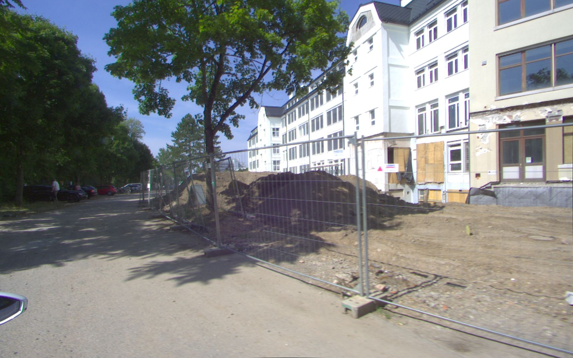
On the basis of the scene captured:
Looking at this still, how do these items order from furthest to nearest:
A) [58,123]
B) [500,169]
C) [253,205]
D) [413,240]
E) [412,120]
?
1. [412,120]
2. [500,169]
3. [58,123]
4. [253,205]
5. [413,240]

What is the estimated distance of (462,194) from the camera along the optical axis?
1026 inches

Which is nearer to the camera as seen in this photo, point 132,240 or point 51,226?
point 132,240

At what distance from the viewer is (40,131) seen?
632 inches

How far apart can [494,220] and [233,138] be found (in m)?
11.7

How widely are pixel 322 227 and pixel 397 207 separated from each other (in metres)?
7.70

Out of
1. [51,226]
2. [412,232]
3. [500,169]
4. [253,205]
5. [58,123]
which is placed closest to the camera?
[412,232]

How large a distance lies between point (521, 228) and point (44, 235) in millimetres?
13729

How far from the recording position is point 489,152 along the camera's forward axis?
18.6 metres

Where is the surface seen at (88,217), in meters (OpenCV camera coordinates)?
(-8.29, 1.33, 12.26)

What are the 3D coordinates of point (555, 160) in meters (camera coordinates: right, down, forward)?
(15.14, -1.28, 16.53)

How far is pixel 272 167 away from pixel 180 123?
24.3 metres

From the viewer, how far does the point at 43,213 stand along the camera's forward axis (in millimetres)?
14450

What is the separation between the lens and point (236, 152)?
5.17 m

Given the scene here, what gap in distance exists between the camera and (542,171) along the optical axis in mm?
17113

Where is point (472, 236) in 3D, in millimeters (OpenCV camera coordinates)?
(4650, 1244, 7331)

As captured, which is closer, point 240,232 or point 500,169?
point 240,232

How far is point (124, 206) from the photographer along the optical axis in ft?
56.7

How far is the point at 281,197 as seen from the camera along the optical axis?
12.6 meters

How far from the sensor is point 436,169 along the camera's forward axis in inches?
1125

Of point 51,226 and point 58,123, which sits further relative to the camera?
point 58,123

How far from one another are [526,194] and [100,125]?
26489 millimetres

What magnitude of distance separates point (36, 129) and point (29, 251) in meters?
13.0
